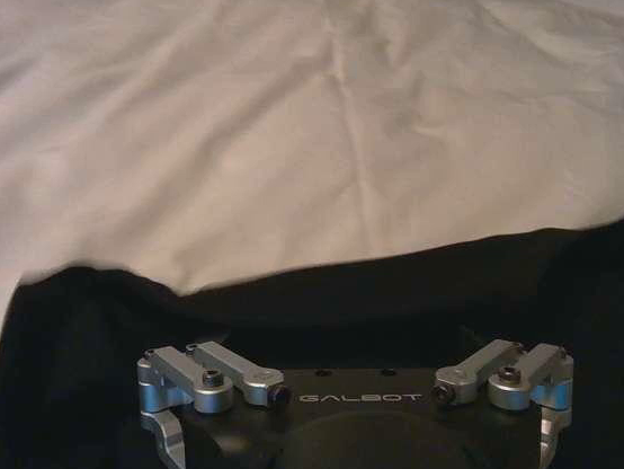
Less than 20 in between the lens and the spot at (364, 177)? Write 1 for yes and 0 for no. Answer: 1
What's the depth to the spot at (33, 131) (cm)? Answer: 33.5 cm
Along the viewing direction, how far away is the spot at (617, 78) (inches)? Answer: 22.3 in
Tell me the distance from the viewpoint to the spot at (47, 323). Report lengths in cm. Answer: 19.5 cm
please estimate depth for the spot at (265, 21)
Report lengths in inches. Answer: 23.6 in
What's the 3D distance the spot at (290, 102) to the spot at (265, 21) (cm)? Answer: 25.9 cm
